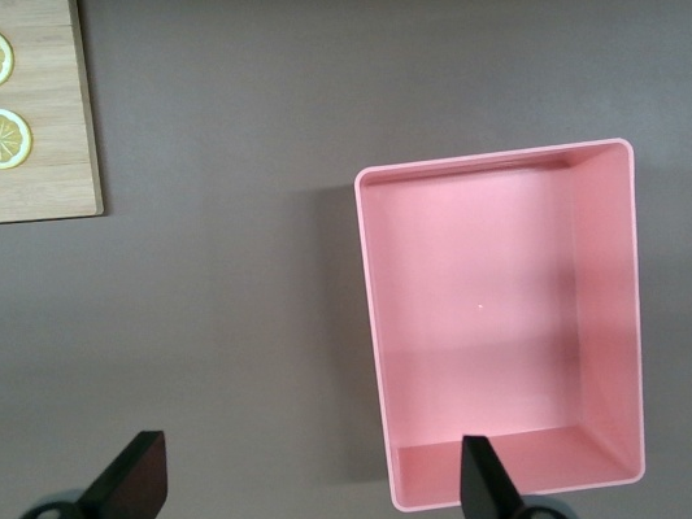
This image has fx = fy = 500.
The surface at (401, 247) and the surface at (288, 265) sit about 12.2 cm from each other.
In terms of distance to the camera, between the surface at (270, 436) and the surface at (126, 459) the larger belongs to the surface at (270, 436).
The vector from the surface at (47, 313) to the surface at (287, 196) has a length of 28.9 cm.
